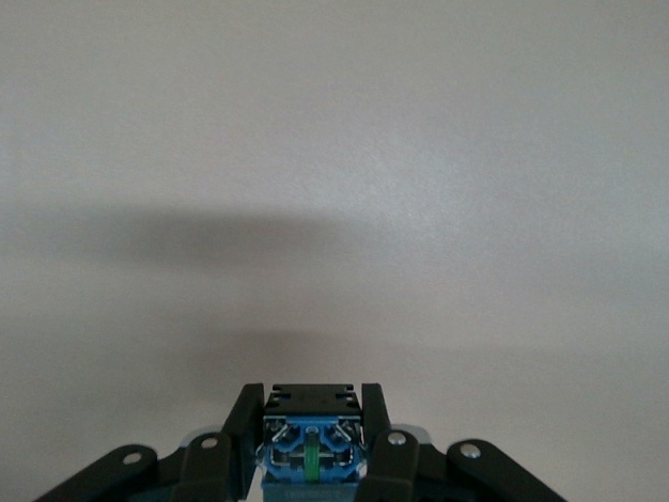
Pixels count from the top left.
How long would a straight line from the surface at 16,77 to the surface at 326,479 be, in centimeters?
About 25.4 centimeters, straight-line.
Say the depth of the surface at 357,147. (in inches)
Looks like 9.2 inches.
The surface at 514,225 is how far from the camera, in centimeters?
Looks like 24.2 centimeters.
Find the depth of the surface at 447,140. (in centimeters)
Maybe 23.6 centimeters.
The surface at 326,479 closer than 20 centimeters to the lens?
Yep.
